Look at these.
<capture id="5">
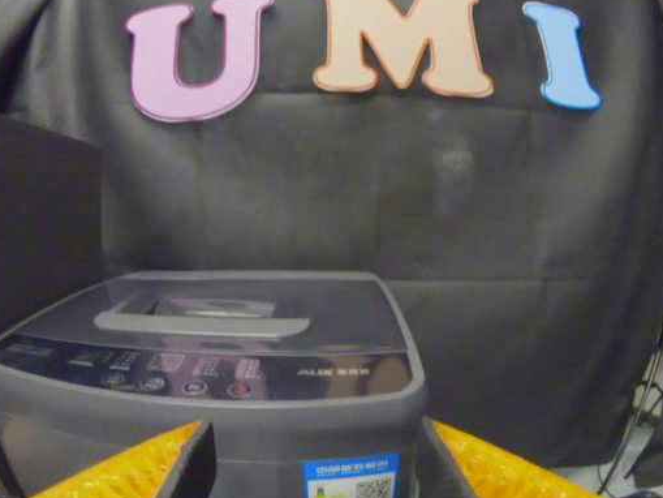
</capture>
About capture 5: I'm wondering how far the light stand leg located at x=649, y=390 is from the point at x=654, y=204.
Approximately 56.4 cm
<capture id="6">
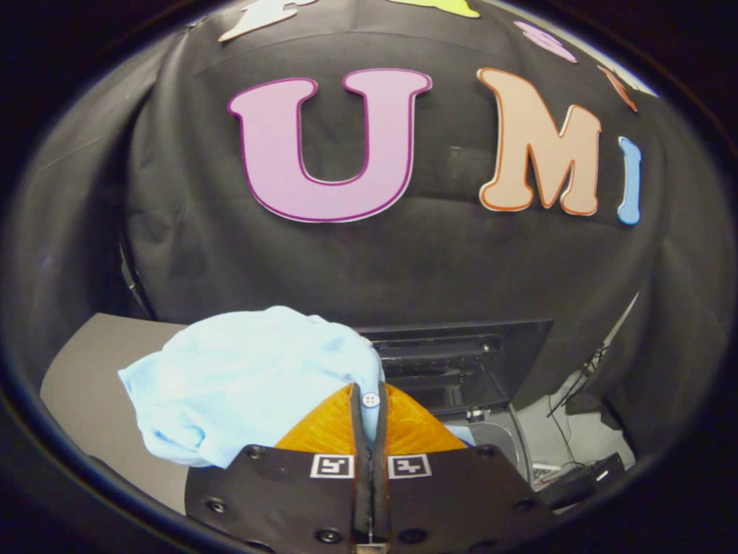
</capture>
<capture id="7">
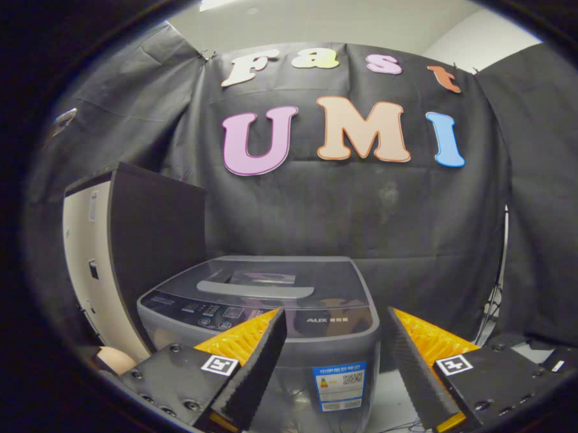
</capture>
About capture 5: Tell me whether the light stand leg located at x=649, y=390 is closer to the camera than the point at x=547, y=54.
No
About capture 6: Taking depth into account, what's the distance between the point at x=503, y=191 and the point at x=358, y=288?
Approximately 31.7 cm
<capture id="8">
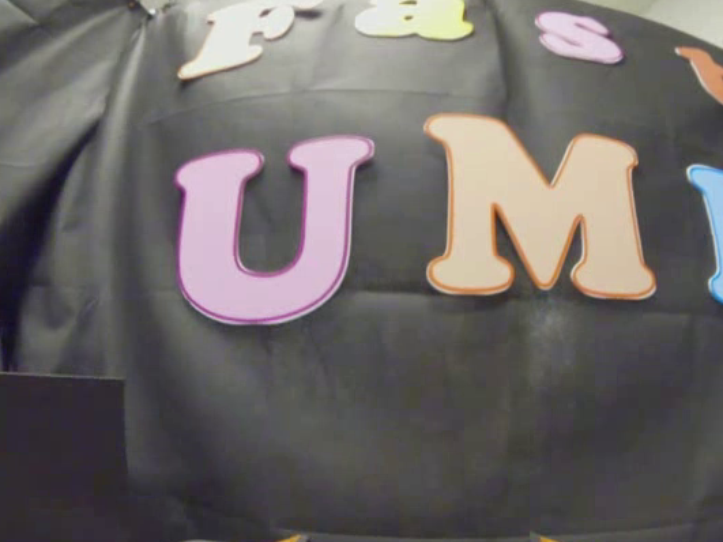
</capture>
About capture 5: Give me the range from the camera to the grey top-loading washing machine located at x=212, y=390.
Approximately 25.3 cm
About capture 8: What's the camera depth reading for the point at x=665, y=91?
Approximately 65.5 cm
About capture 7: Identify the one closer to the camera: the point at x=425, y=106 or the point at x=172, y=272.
The point at x=172, y=272
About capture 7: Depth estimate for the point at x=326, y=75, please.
Approximately 69.4 cm
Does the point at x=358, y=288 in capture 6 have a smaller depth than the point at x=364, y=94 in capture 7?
Yes
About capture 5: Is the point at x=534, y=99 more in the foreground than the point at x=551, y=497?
No
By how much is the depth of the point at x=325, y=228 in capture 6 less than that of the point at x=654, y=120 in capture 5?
32.5 cm
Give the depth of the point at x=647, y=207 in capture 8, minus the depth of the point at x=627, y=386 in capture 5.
-24.1 cm
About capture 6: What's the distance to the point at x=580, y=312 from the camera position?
Approximately 49.8 cm
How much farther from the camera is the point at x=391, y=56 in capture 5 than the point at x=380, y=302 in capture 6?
19.8 cm
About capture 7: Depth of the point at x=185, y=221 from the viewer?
Approximately 44.9 cm
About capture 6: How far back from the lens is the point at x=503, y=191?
Approximately 33.1 cm
